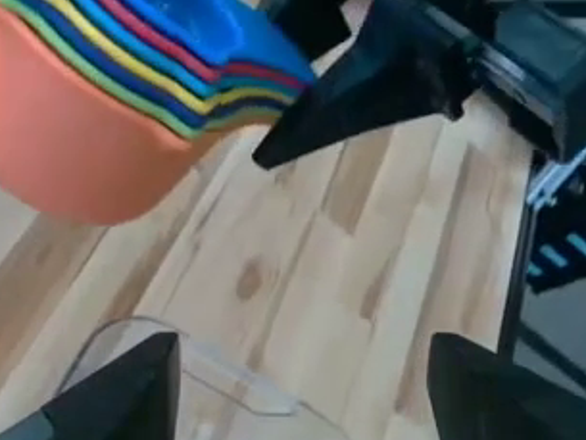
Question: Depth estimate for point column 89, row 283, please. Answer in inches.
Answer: about 16.1 in

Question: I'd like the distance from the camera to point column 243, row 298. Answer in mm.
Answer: about 470 mm

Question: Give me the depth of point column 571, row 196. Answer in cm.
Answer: about 83.7 cm

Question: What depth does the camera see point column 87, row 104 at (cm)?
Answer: about 16.2 cm

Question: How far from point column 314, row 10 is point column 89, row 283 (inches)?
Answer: about 9.6 in

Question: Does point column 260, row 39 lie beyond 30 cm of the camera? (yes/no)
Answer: no

